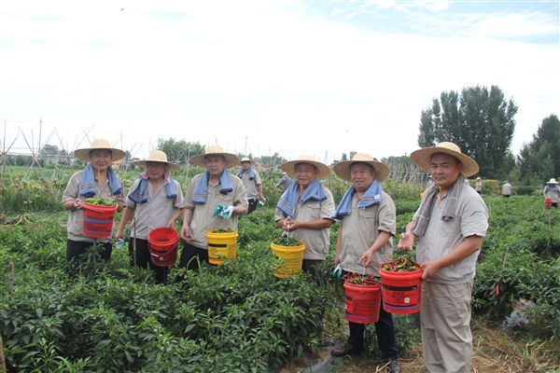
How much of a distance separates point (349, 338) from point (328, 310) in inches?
23.4

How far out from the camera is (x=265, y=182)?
15484 mm

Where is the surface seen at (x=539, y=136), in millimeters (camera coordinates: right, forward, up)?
(32225, 53031, 6213)

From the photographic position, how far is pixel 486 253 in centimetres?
708

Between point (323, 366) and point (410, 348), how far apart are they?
0.87 meters

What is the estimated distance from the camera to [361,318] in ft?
10.7

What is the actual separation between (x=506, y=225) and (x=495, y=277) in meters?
6.30

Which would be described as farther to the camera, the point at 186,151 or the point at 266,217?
the point at 186,151

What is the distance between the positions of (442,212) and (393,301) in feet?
2.37

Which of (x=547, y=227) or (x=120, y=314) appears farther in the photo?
(x=547, y=227)

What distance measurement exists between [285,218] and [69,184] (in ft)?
7.25

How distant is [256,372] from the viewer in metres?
2.75

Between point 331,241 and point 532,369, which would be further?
point 331,241

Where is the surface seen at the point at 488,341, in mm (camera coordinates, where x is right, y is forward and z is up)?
(2049, 4188, -1527)

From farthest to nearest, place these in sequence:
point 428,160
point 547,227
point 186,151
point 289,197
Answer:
point 186,151 → point 547,227 → point 289,197 → point 428,160

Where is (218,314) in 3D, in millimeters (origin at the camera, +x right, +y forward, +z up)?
(-476, 3316, -999)

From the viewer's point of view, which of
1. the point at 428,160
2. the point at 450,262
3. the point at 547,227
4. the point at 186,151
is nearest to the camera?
the point at 450,262

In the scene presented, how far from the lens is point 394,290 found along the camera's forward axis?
289cm

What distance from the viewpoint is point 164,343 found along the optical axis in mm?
2672

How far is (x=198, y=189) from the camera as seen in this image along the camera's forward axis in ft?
14.5

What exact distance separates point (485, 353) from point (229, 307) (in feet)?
8.00

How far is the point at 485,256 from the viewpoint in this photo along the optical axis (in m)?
6.53

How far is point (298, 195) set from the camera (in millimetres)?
4242
